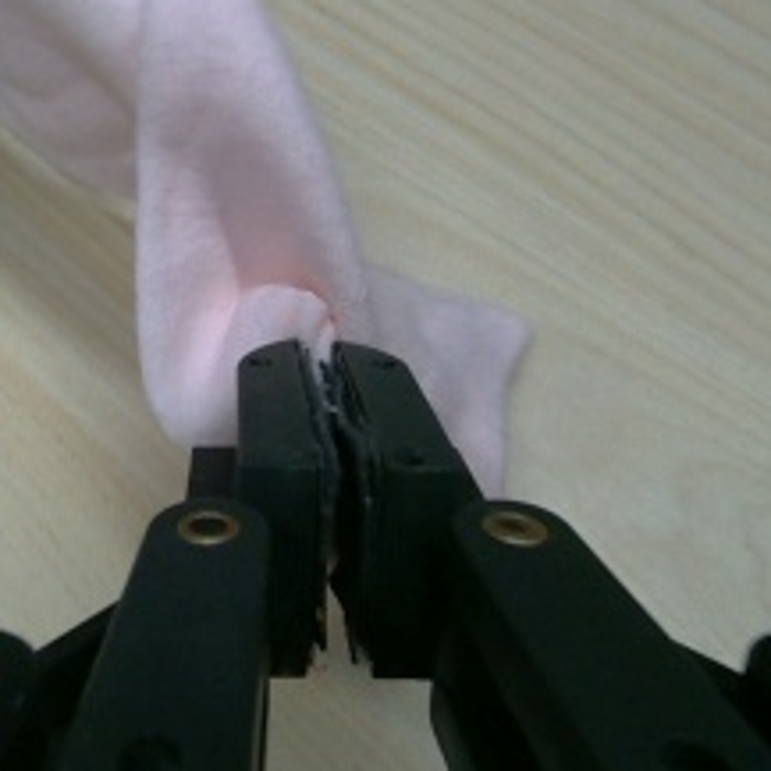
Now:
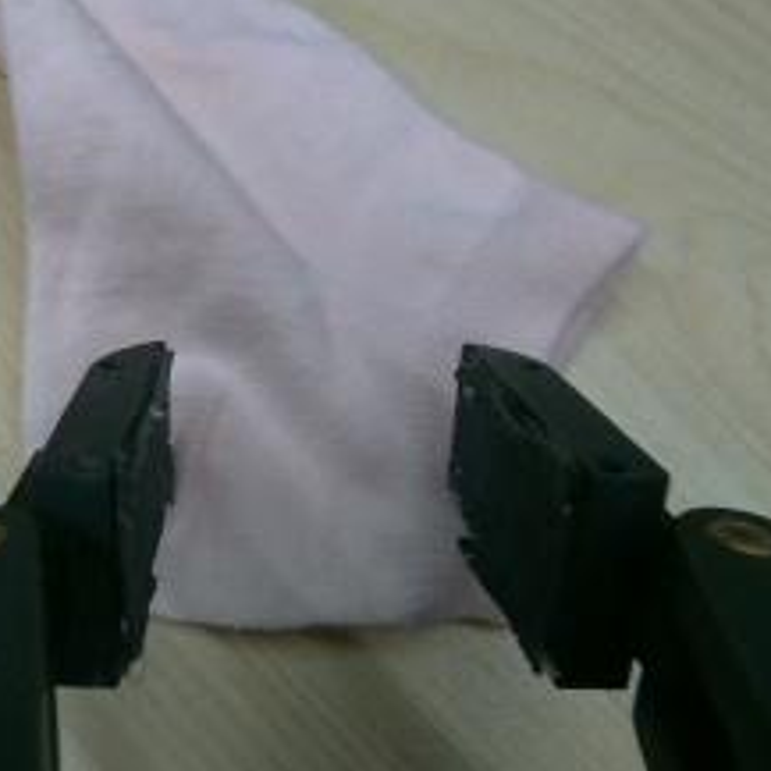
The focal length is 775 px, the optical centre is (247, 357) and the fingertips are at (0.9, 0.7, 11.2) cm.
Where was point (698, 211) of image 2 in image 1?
[692, 464]
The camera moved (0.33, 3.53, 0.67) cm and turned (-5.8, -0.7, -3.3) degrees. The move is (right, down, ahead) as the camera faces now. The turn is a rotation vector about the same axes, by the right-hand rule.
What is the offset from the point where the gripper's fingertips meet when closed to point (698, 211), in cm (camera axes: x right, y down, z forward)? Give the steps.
Match in image 1: (692, 464)
Lens distortion: small
With the camera's turn undone = (692, 464) rotated by (5.8, 0.7, 3.3) degrees = (695, 411)
Disparity in y = 411 − 211 = 200 px
Pixels from centre = 411 − 357 = 54 px
Depth = (focal length × move down − pixels from centre × move ahead) ÷ disparity = (775 × 3.53 − 54 × 0.67) ÷ 200 = (2735.75 − 36.18) ÷ 200 = 2699.57 ÷ 200 = 13.5 cm
Right of the camera = (x − centre x) × depth ÷ focal length = (698 − 247) × 13.5 ÷ 775 = 7.9 cm
Down from the camera = (y − centre y) × depth ÷ focal length = (211 − 357) × 13.5 ÷ 775 = -2.5 cm
From the fingertips = (right, down, depth) − fingertips = (7.9, -2.5, 13.5) − (0.9, 0.7, 11.2) = (7.0, -3.2, 2.3) cm
If I closed now, would that point be between the fingertips? no
